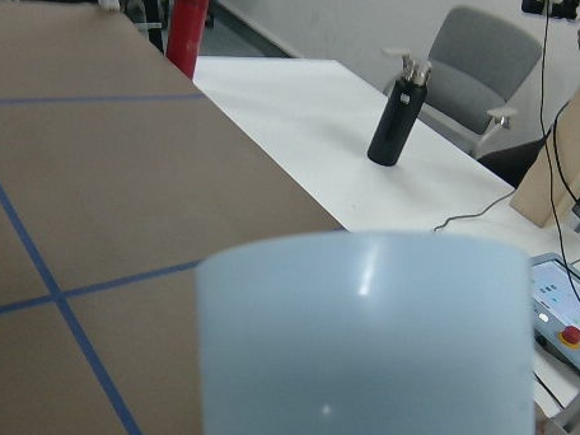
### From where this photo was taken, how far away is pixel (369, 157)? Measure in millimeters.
I'd estimate 1290mm.

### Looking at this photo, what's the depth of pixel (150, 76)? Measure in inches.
It's roughly 42.1in from the lens.

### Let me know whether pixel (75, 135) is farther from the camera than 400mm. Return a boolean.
true

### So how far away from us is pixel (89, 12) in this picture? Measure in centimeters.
123.6cm.

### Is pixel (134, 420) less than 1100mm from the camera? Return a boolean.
true

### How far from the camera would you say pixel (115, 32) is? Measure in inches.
I'd say 46.7in.

